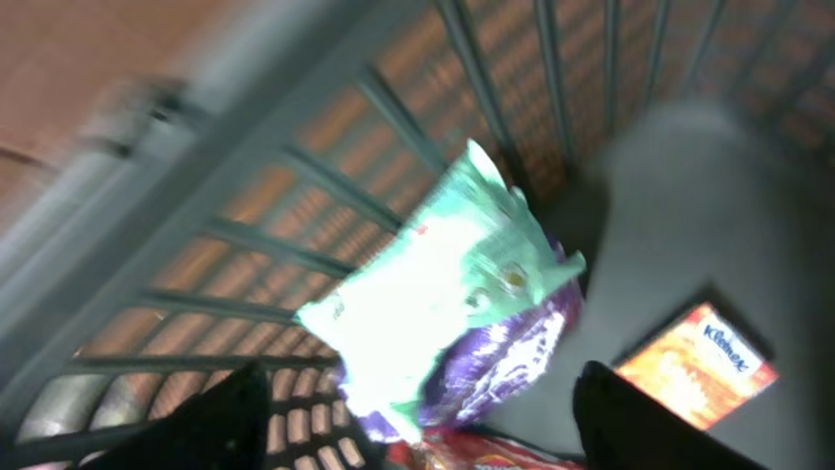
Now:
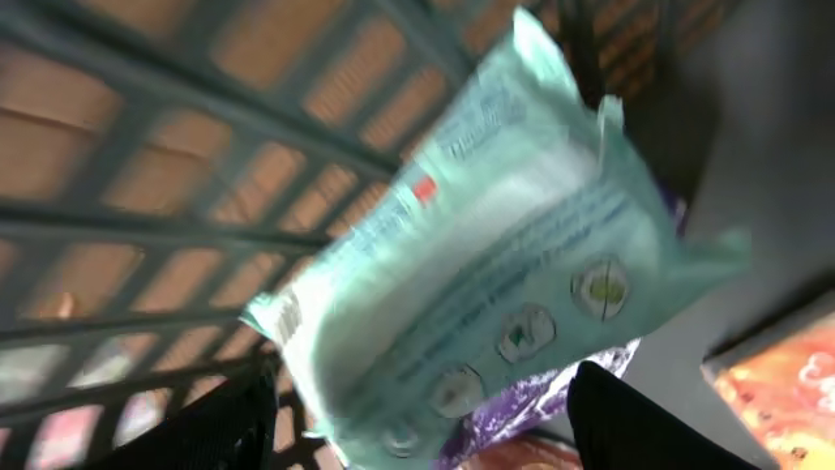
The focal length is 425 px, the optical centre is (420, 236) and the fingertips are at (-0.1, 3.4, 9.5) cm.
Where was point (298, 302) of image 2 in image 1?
[341, 298]
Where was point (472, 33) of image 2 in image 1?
[448, 151]
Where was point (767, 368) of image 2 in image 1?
[641, 365]
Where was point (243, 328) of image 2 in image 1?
[287, 332]
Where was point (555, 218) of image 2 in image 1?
[488, 245]
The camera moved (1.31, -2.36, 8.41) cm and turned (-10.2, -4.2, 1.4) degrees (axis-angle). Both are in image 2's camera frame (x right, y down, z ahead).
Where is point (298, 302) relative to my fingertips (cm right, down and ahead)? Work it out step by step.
Match in image 1: (341, 298)
Lens distortion: small
Without the rotation = (341, 298) rotated by (10.2, 4.2, -1.4) degrees = (374, 223)
Shift in y = 223 - 302 = -79 px
Pixels from centre = 223 - 236 = -13 px
Depth = (focal length * move down - pixels from centre * move ahead) / shift = (425 * (-2.36) - (-13) * 8.41) / (-79) = (-1003 - (-109.33)) / (-79) = -893.67 / (-79) = 11.3 cm
Right of the camera = (x - centre x) * depth / focal length = (298 - 420) * 11.3 / 425 = -3.2 cm
Down from the camera = (y - centre y) * depth / focal length = (302 - 236) * 11.3 / 425 = 1.8 cm
From the fingertips = (right, down, depth) - fingertips = (-3.2, 1.8, 11.3) - (-0.1, 3.4, 9.5) = (-3.1, -1.6, 1.8) cm
Is that point where the fingertips would close? no
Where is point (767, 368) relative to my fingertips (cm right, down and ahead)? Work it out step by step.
Match in image 1: (641, 365)
Lens distortion: small
Without the rotation = (641, 365) rotated by (10.2, 4.2, -1.4) degrees = (675, 284)
Shift in x = 675 - 767 = -92 px
Pixels from centre = 675 - 420 = 255 px
Depth = (focal length * move right - pixels from centre * move ahead) / shift = (425 * 1.31 - 255 * 8.41) / (-92) = (556.75 - 2144.55) / (-92) = -1587.8 / (-92) = 17.3 cm
Right of the camera: about 14.3 cm
Down from the camera: about 5.4 cm
From the fingertips = (right, down, depth) - fingertips = (14.3, 5.4, 17.3) - (-0.1, 3.4, 9.5) = (14.4, 2.0, 7.8) cm
Is that point where the fingertips would close? no
